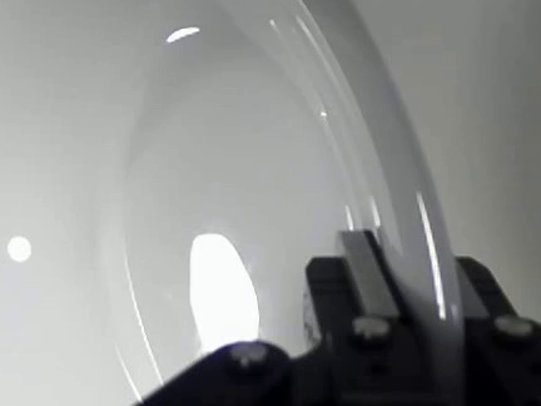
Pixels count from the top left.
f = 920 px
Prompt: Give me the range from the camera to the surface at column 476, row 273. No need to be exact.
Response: 15 cm

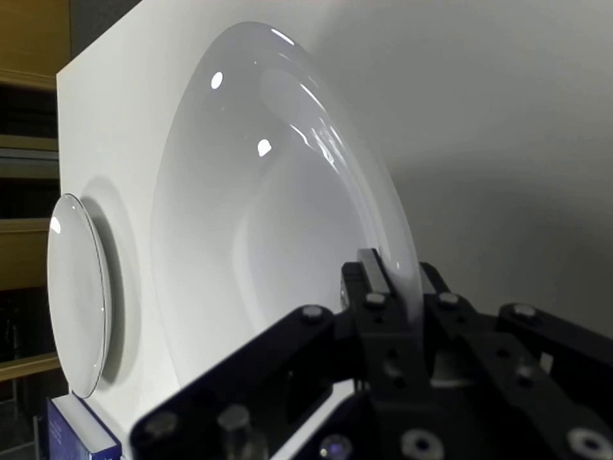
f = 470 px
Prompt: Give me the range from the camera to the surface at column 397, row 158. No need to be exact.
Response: 22 cm

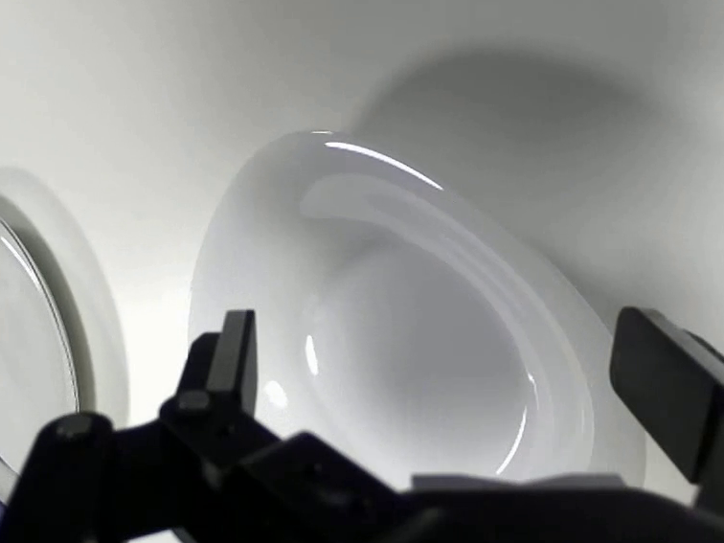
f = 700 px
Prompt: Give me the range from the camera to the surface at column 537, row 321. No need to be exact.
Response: 27 cm

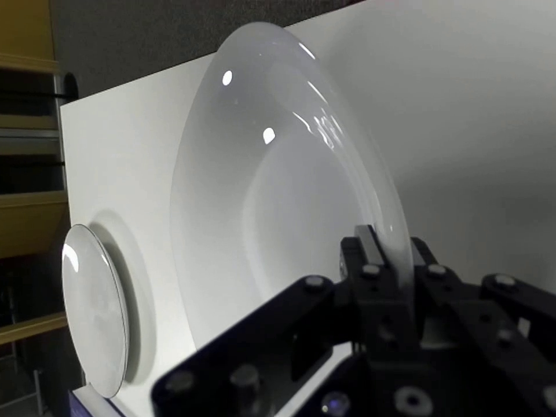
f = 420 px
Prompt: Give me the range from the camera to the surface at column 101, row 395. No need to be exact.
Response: 59 cm

